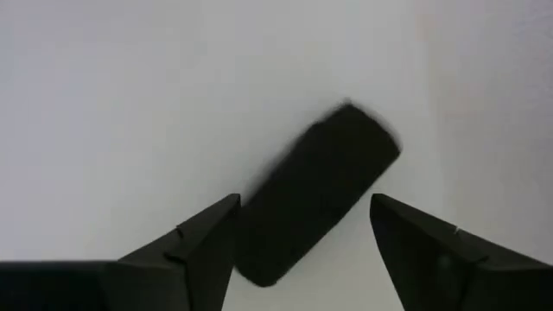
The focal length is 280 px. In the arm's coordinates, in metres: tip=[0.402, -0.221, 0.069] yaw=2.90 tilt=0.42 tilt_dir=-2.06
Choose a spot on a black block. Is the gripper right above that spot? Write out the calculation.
Black block: pixel (320, 185)
Where the gripper would land: (289, 195)
Error right in the picture ≈ 0.017 m
Error up in the picture ≈ 0.005 m
Picture right, in the arm's axes = (cos(yaw), sin(yaw)) = (cos(2.90), sin(2.90)) = (-0.971, 0.239)
Picture up, in the arm's axes = (-sin(yaw), cos(yaw)) = (-0.239, -0.971)
Move = error right × picture right + error up × picture up = 0.017 × (-0.971, 0.239) + 0.005 × (-0.239, -0.971) = (-0.018, -0.001) m
Goal = tip + move = (0.402, -0.221) + (-0.018, -0.001) = (0.384, -0.222) m
Distance to move = √((-0.018)² + (-0.001)²) = 0.018 m
Lined up (within 0.02 m)? 0.018 < 0.02, so yes
